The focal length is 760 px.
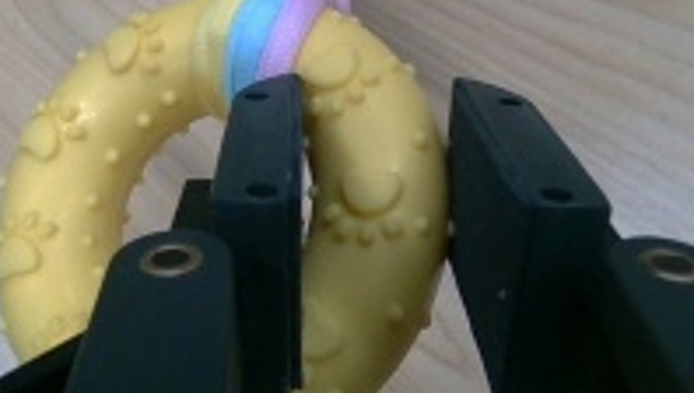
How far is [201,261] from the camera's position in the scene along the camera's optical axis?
0.07 metres

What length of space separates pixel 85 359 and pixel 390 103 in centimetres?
5.4

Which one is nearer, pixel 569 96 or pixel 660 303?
pixel 660 303

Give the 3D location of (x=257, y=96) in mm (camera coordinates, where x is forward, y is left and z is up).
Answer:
(95, 11, 13)

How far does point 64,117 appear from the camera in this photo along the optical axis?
0.11 m

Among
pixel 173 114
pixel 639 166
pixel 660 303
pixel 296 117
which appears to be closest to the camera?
pixel 660 303

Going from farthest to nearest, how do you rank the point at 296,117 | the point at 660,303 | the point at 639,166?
the point at 639,166
the point at 296,117
the point at 660,303

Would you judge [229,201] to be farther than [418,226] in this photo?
No

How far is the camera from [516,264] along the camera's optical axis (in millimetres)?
78

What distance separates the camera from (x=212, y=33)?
0.11 metres

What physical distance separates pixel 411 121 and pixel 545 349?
3.3 cm

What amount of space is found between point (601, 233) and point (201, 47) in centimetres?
6.1

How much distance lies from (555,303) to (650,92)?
0.13 meters

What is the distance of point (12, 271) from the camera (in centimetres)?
10.3

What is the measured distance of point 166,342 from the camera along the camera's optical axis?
61 millimetres

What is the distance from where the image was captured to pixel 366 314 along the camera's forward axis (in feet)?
0.31

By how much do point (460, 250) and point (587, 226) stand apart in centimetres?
2.4

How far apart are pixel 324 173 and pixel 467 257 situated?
2.1 cm

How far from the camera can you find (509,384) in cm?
8.4

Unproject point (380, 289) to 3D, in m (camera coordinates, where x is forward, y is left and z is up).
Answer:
(0.095, -0.004, -0.011)

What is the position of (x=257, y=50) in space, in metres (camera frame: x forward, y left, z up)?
(0.104, 0.012, 0.020)

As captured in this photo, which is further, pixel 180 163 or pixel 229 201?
pixel 180 163

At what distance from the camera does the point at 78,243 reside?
4.12 inches
